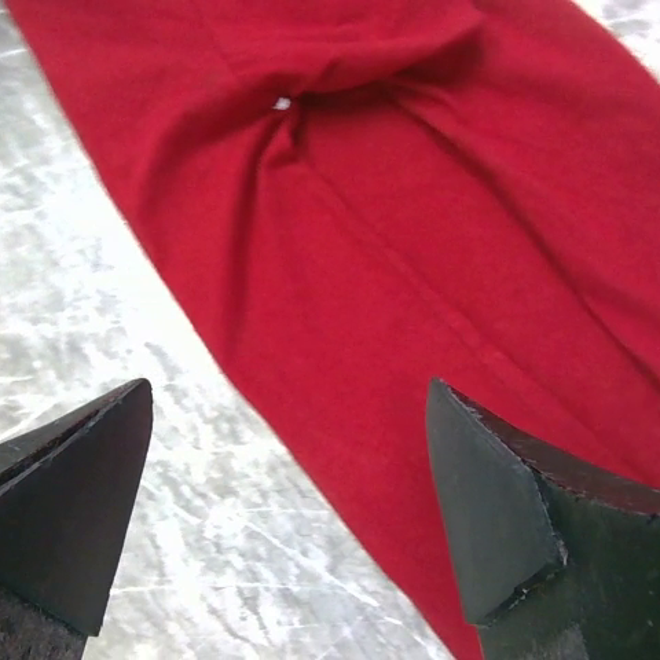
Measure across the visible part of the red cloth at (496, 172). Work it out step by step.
Real span ≈ 26.1 cm
Opposite edges: (210, 351), (652, 76)
Span in pixels = √((652 − 210)² + (351 − 76)²) = 521 px
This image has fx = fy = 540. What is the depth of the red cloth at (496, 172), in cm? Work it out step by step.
Depth = focal length × real span / span in pixels = 540 × 26.1 / 521 = 27.1 cm
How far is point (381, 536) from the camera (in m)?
0.28
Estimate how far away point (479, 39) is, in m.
0.28
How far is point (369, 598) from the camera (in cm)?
28.4
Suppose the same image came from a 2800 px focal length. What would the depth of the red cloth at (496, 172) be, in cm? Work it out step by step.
Depth = focal length × real span / span in pixels = 2800 × 26.1 / 521 = 140.3 cm
